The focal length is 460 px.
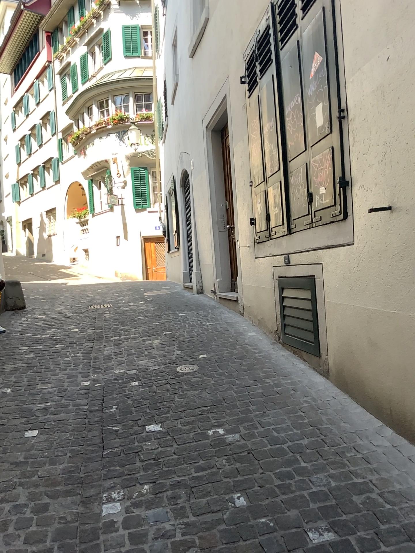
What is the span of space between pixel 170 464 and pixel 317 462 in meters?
0.77

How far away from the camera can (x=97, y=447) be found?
2686 mm

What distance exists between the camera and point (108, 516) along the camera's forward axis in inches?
81.5

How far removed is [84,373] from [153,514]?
2108mm

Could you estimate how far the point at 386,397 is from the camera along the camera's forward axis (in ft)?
8.71

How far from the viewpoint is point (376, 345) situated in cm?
272

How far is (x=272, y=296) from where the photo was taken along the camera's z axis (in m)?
4.65

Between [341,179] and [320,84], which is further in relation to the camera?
[320,84]

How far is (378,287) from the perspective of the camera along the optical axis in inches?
104

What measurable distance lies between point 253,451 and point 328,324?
122cm

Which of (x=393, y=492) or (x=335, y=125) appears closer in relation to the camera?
(x=393, y=492)

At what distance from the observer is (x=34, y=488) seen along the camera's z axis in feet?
7.54

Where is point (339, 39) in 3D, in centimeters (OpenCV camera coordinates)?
(81, -146, 286)

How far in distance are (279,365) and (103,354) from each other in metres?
1.76

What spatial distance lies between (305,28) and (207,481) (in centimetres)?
315

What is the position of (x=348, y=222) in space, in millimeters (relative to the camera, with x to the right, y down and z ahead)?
(895, -336, 2953)

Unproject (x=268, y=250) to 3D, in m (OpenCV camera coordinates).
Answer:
(0.60, -0.24, 4.63)

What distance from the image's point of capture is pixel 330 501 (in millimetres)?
2045

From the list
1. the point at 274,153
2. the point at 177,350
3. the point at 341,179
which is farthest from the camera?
the point at 177,350

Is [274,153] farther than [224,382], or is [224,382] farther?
[274,153]

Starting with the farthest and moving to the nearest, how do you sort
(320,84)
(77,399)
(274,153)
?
(274,153) > (77,399) > (320,84)

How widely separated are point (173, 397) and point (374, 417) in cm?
137

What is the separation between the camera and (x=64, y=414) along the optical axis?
10.3ft
